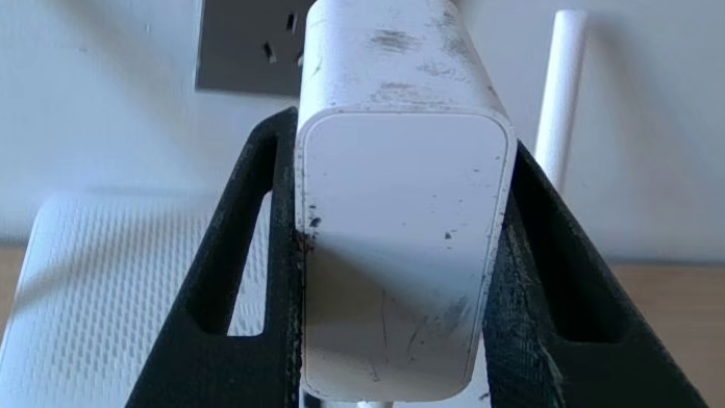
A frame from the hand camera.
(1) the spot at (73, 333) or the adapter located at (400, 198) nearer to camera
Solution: the adapter located at (400, 198)
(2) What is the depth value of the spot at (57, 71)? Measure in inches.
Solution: ~10.8 in
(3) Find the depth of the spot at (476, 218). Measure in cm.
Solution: ~10.0 cm
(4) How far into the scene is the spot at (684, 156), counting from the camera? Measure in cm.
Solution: ~39.7 cm
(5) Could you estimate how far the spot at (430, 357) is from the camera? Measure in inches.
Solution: ~4.5 in
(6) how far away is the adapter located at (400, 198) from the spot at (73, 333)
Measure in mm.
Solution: ~224 mm
